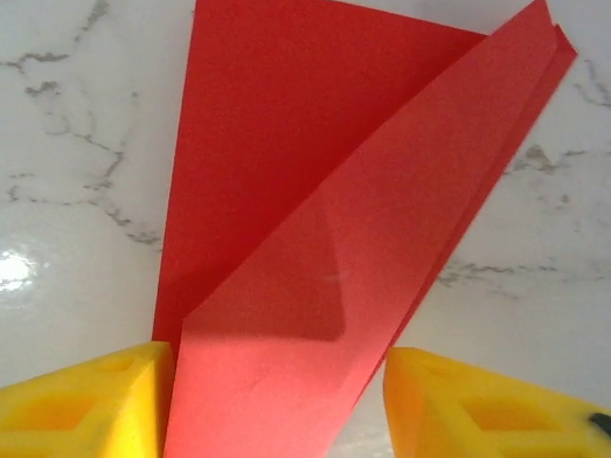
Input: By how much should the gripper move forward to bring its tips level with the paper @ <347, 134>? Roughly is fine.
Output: 29mm
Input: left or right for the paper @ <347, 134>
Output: Right
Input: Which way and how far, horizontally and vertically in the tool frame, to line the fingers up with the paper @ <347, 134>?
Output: Right: 14mm, up: 40mm
